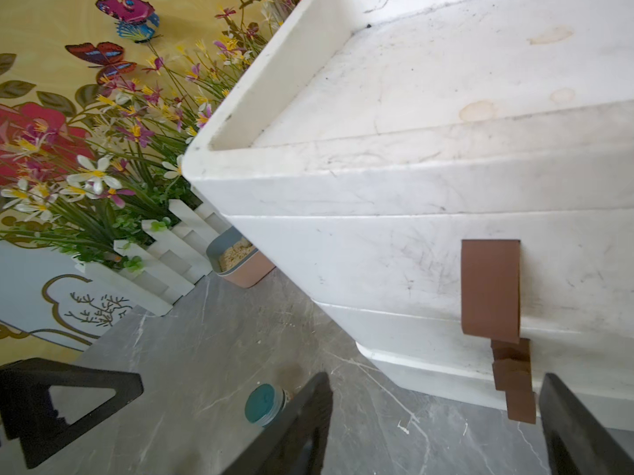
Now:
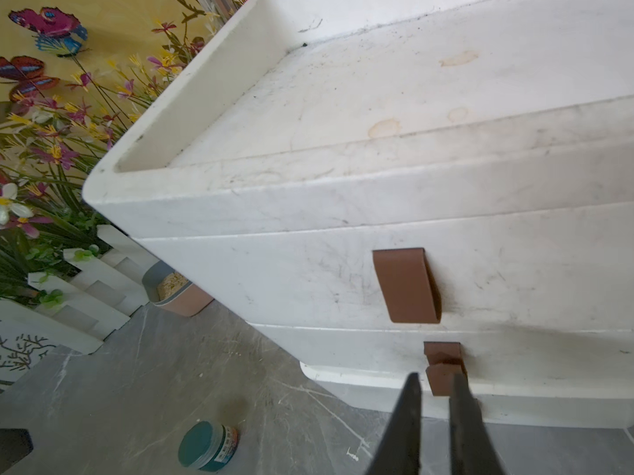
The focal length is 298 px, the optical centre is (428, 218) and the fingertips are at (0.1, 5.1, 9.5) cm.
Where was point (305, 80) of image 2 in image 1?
[376, 61]
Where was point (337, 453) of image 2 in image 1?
[388, 425]
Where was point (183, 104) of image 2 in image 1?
[264, 85]
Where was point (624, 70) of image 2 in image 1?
out of view
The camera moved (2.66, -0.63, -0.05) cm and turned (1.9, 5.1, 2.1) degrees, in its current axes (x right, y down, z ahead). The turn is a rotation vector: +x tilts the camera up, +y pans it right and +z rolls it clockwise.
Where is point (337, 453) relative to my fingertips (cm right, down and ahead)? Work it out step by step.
In image 1: (388, 425)
Lens distortion: small
With the camera's turn undone = (388, 425) rotated by (-1.9, -5.1, -2.1) degrees = (367, 445)
Disparity in x = 367 − 337 = 30 px
Pixels from centre = 367 − 428 = -61 px
Depth = (focal length × move right − pixels from centre × move ahead) / disparity = (298 × 2.66 − (-61) × (-0.05)) / 30 = (792.68 − 3.05) / 30 = 789.63 / 30 = 26.3 cm
Right of the camera ≈ -8.1 cm
Down from the camera ≈ 19.5 cm
From the fingertips = (right, down, depth) − fingertips = (-8.1, 19.5, 26.3) − (0.1, 5.1, 9.5) = (-8.2, 14.4, 16.8) cm
Would the fingertips close on that exact spot? no
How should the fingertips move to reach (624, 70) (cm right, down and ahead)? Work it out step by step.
In image 1: out of view, so can't triangulate
Depth ≈ 11.1 cm
Right of the camera ≈ 7.3 cm
Down from the camera ≈ -5.2 cm
From the fingertips = (right, down, depth) − fingertips = (7.3, -5.2, 11.1) − (0.1, 5.1, 9.5) = (7.2, -10.3, 1.6) cm
Would the fingertips close on that exact spot? no
